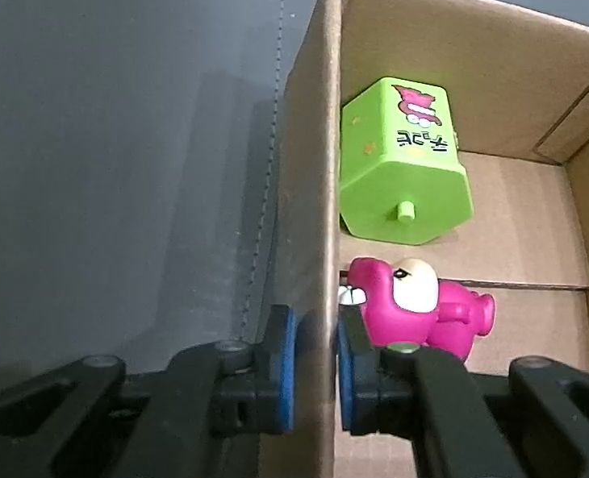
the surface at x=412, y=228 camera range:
9.2 in
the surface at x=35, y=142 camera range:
5.7 in
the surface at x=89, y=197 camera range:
7.0 in
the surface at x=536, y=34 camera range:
8.0 in
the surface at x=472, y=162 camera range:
10.7 in
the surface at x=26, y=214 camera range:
5.7 in
